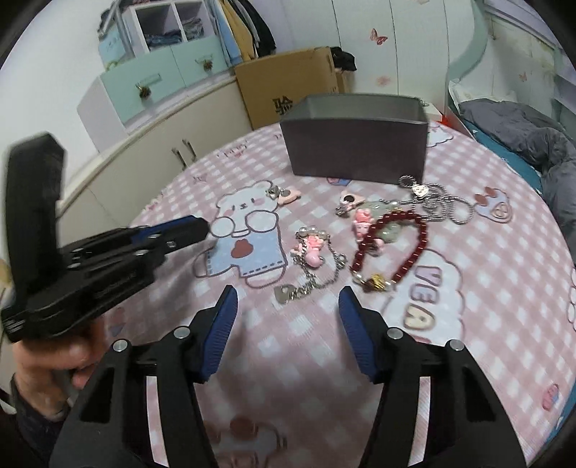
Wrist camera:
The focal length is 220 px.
Query: From where this photo was taken, how far away is the surface at (244,360)? No need to be exact.
Result: 12 centimeters
Query: Determine whether the surface at (339,194) is positioned at a distance of less than 40 centimeters from the camera.
Result: Yep
Query: Tell me whether the surface at (388,115) is closer to the camera than the surface at (400,153).
Result: Nope
Query: Find the depth of the surface at (316,301). No need to be exact.
Result: 14 centimeters
Query: For this image, determine the depth of the surface at (358,390). No need to be exact.
Result: 10 centimeters
Query: i need the depth for the surface at (173,131)
No need to be exact.
Result: 70 centimeters
Query: Say how far the surface at (316,301) is from the surface at (339,194). No need to be exact.
Result: 11 centimeters
